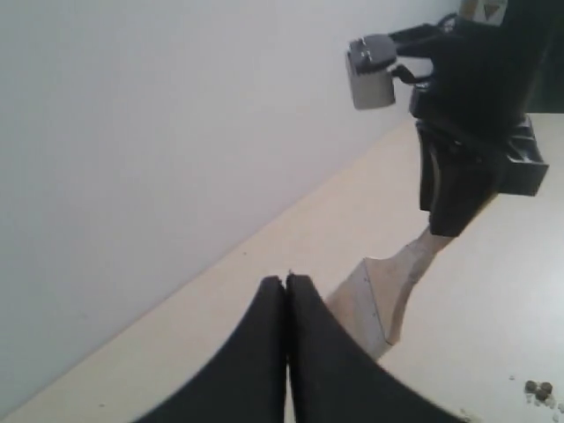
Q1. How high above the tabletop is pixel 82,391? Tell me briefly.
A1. Its height is 0 millimetres.

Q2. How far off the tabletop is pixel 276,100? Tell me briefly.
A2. It's 175 millimetres up.

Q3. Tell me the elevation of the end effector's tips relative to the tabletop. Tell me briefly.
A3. The tips are 229 millimetres up.

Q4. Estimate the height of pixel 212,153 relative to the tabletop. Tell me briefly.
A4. It's 146 millimetres up.

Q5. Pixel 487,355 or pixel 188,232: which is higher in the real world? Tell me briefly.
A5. Pixel 188,232 is higher.

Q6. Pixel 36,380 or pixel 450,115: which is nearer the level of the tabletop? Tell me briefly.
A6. It's pixel 36,380.

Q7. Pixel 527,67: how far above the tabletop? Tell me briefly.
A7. Its height is 250 millimetres.

